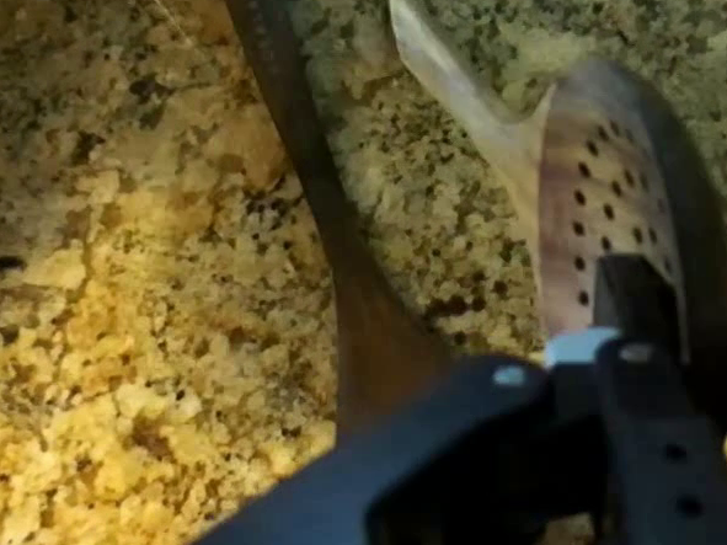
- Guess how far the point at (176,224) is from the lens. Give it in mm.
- 366 millimetres
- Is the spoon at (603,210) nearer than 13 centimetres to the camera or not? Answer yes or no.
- No
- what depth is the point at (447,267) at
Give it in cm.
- 32.8 centimetres
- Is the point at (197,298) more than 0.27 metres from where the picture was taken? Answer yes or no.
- Yes
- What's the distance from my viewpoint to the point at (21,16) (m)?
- 0.424 metres
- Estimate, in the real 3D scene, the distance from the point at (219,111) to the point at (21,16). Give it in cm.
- 11.2 centimetres
